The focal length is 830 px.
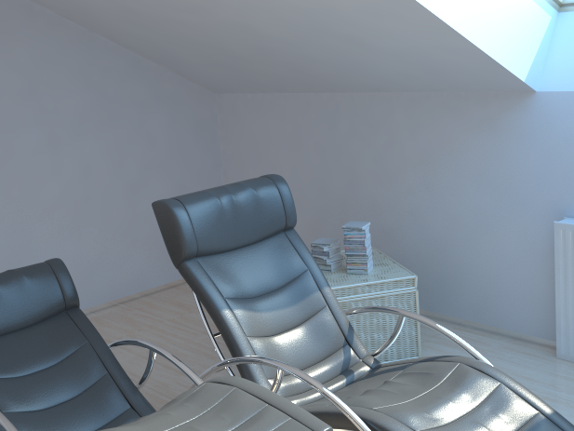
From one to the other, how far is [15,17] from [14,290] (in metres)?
2.48

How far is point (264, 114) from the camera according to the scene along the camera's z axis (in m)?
6.40

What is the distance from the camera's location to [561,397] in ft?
14.3

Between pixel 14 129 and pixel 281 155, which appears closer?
pixel 14 129

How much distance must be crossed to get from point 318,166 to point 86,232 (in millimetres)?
1795

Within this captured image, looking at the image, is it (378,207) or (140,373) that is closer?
(140,373)

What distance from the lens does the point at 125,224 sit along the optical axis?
6322 mm

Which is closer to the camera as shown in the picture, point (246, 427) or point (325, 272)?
point (246, 427)

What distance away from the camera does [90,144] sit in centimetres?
603

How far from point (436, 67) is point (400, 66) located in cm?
24

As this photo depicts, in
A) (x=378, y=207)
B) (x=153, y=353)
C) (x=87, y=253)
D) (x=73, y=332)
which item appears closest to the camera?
(x=153, y=353)

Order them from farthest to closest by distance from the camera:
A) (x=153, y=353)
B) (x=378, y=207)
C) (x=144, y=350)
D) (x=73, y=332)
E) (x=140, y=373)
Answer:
(x=378, y=207) → (x=144, y=350) → (x=140, y=373) → (x=73, y=332) → (x=153, y=353)

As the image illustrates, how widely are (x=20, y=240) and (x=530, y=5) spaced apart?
3666 mm

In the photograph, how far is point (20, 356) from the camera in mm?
3669

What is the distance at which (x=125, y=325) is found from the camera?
5874 millimetres

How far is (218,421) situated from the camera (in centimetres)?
282

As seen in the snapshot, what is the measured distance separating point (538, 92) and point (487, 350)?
60.4 inches

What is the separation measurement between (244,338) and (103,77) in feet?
10.2

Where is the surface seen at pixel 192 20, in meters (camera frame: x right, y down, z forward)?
(-0.59, -1.22, 5.07)

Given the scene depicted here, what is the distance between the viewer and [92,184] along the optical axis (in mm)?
6086

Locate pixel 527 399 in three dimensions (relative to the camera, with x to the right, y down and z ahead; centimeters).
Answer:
(93, 71, 331)

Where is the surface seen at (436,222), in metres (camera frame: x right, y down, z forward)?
(0.96, 0.05, 5.41)

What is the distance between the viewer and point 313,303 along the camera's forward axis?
13.1 ft
